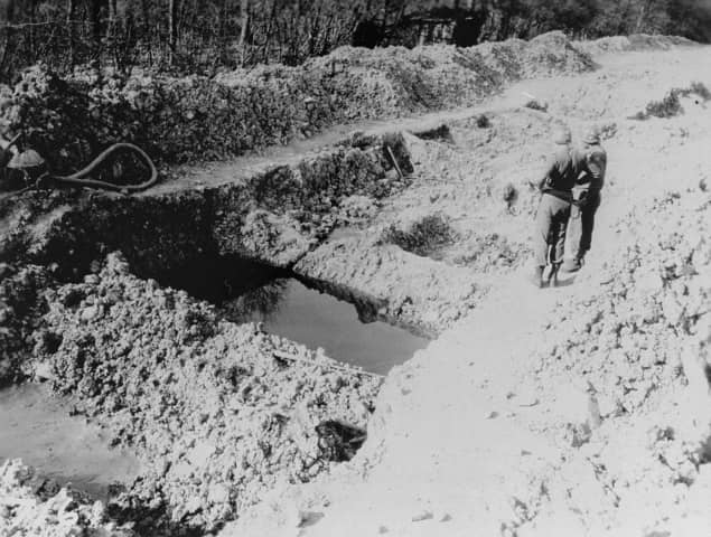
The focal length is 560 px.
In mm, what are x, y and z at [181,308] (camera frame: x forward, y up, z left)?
(6914, -490, 2141)

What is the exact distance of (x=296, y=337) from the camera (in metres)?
7.85

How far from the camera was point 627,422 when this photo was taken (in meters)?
5.23

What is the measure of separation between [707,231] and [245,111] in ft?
28.2

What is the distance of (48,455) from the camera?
584cm

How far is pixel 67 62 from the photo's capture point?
12031mm

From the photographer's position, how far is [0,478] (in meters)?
4.96

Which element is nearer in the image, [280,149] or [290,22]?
[280,149]

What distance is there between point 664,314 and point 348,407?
135 inches

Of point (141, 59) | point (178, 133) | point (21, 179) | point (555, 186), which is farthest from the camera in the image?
point (141, 59)

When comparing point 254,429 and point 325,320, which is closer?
point 254,429

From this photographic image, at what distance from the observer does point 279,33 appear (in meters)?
15.1

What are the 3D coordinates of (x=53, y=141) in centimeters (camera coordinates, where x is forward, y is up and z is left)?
(862, 196, 465)

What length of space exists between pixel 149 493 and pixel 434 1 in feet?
77.6

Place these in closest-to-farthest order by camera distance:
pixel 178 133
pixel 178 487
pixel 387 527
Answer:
pixel 387 527 < pixel 178 487 < pixel 178 133

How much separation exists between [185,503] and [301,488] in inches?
44.4

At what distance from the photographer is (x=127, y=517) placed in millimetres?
5270

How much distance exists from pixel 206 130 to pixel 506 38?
18.8 metres

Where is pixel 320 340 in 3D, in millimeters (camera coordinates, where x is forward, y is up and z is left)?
(7832, -1009, 485)

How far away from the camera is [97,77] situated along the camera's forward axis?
997cm

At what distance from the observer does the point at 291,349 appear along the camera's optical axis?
676 centimetres

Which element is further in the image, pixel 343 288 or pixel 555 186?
pixel 343 288

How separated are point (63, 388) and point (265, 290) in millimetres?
3307
